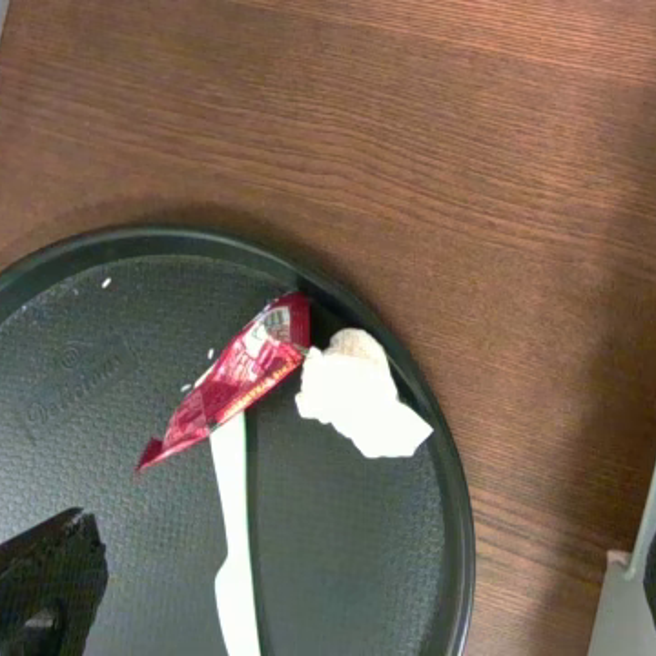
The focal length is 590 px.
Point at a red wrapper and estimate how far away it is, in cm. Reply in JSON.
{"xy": [261, 356], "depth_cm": 31.1}
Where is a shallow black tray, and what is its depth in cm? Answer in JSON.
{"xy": [59, 363], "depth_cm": 36.6}
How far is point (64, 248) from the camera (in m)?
0.349
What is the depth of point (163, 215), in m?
0.363
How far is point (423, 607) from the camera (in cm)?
32.9
